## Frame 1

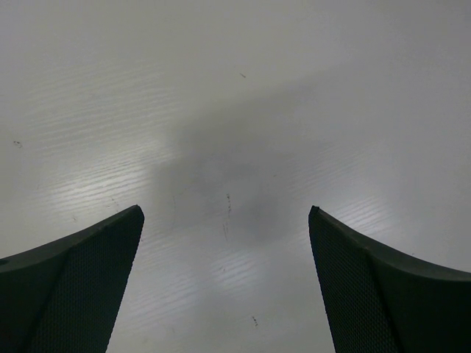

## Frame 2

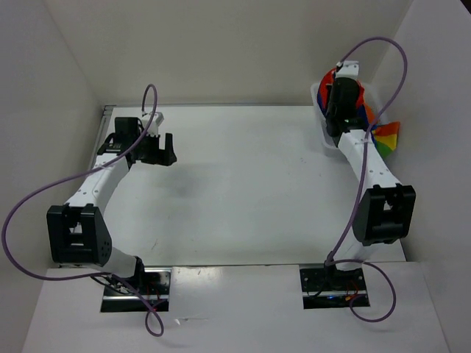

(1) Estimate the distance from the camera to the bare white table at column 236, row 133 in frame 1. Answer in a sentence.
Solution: The distance from the camera to the bare white table at column 236, row 133 in frame 1 is 11.2 inches.
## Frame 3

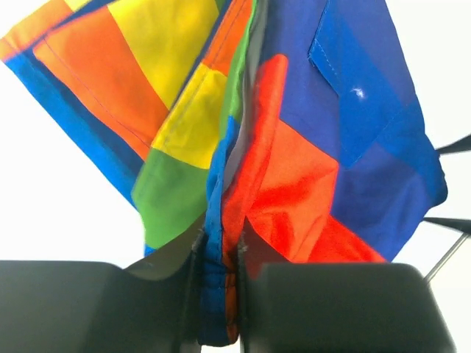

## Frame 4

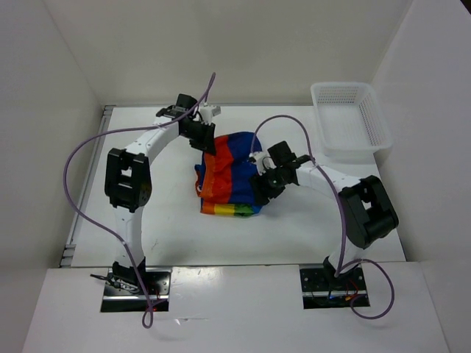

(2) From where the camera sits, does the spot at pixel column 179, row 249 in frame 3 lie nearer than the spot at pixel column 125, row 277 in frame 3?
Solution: no
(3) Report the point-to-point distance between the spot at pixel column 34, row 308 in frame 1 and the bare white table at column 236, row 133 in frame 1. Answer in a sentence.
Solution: The spot at pixel column 34, row 308 in frame 1 and the bare white table at column 236, row 133 in frame 1 are 9.1 inches apart.
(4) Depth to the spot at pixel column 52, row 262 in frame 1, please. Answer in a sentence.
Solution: The camera's distance to the spot at pixel column 52, row 262 in frame 1 comes out to 3.1 inches.
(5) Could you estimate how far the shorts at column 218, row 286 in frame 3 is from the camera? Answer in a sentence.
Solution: Looking through the camera, the shorts at column 218, row 286 in frame 3 is about 3.8 inches away.
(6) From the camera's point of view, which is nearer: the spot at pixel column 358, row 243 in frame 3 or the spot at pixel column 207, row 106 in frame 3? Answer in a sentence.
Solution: Between the spot at pixel column 358, row 243 in frame 3 and the spot at pixel column 207, row 106 in frame 3, the lens is nearest to the spot at pixel column 207, row 106 in frame 3.
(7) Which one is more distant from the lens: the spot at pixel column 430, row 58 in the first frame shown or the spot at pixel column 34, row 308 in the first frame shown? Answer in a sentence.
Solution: Checking the spot at pixel column 430, row 58 in the first frame shown against the spot at pixel column 34, row 308 in the first frame shown, the farther from the camera turns out to be the spot at pixel column 430, row 58 in the first frame shown.
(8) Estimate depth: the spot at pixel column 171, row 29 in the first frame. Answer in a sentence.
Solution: In camera coordinates, the spot at pixel column 171, row 29 in the first frame has a depth of 10.4 inches.
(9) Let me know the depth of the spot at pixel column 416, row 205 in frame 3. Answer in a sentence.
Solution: From the lens, the spot at pixel column 416, row 205 in frame 3 is about 10.9 inches away.
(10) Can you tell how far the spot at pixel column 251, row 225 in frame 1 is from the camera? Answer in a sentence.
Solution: The camera is separated from the spot at pixel column 251, row 225 in frame 1 by 11.6 inches.
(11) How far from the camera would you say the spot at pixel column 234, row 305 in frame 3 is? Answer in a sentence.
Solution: The depth of the spot at pixel column 234, row 305 in frame 3 is 4.0 inches.
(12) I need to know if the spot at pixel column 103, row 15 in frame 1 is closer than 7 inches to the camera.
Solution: no
